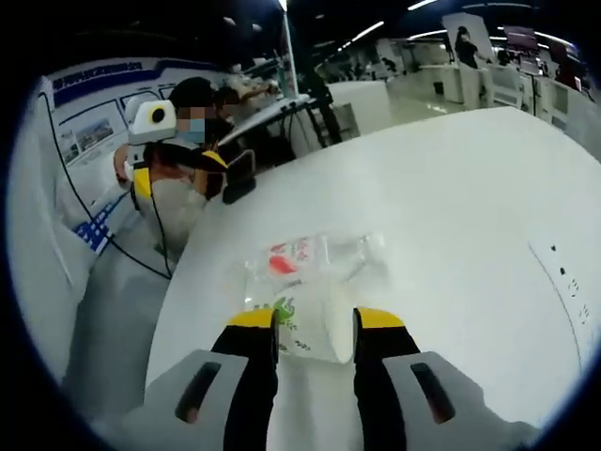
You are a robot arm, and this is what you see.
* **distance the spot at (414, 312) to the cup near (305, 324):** 10.2 cm.
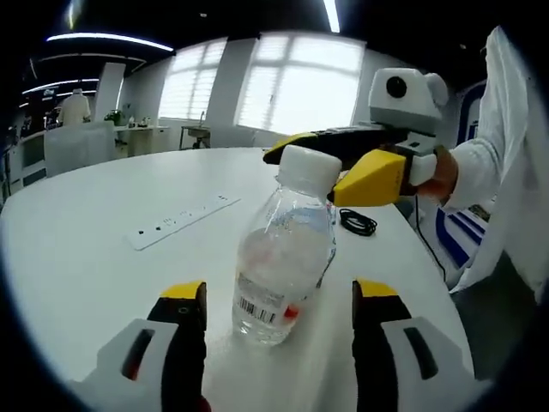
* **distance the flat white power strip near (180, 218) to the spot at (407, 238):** 62.8 cm.
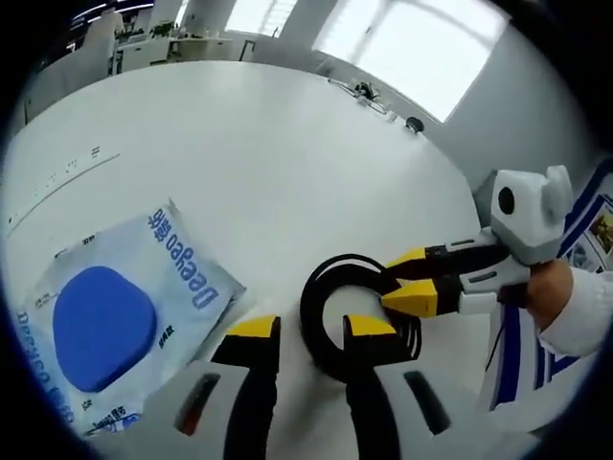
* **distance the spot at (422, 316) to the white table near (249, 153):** 25.6 cm.
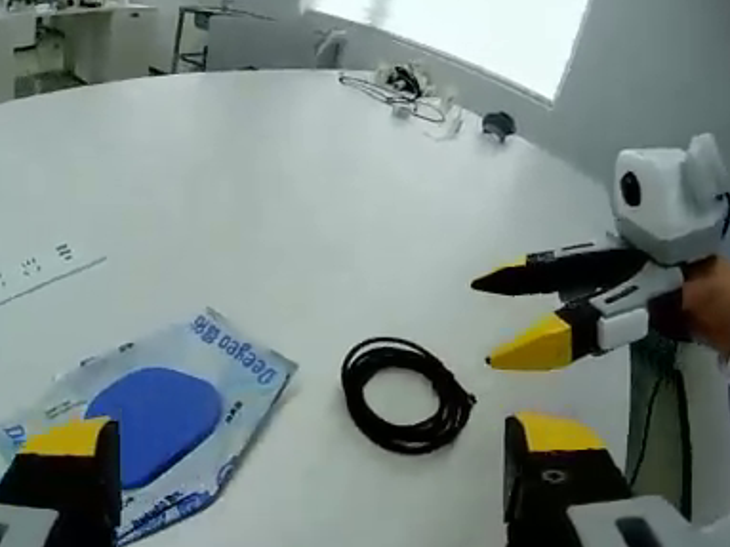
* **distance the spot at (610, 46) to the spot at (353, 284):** 200.9 cm.
